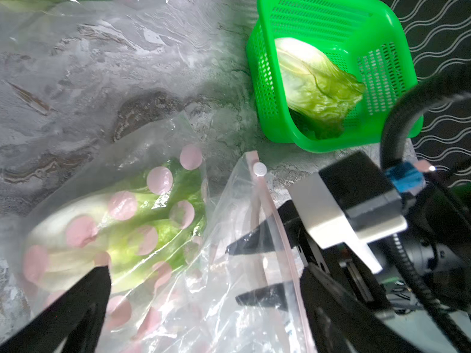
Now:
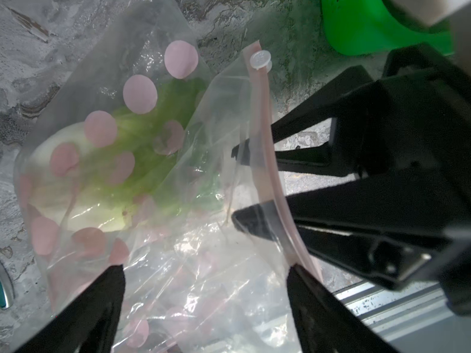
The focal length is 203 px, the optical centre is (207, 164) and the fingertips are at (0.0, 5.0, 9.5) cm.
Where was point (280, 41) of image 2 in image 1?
[234, 130]
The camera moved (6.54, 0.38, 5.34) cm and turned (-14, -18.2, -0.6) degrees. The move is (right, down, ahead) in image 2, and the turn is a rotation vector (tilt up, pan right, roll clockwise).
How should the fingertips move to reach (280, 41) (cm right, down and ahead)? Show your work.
In image 1: (234, 130)
Lens distortion: small
With the camera's turn undone = (234, 130) rotated by (14, 18.2, 0.6) degrees = (311, 69)
Disparity in x = 311 - 280 = 31 px
Pixels from centre = 311 - 207 = 104 px
Depth = (focal length · move right - pixels from centre · move ahead) / disparity = (203 · 6.54 - 104 · 5.34) / 31 = (1327.62 - 555.36) / 31 = 772.26 / 31 = 24.9 cm
Right of the camera ≈ 9.0 cm
Down from the camera ≈ -14.1 cm
Offset = (right, down, depth) - fingertips = (9.0, -14.1, 24.9) - (0.0, 5.0, 9.5) = (9.0, -19.1, 15.4) cm
Between the fingers? no
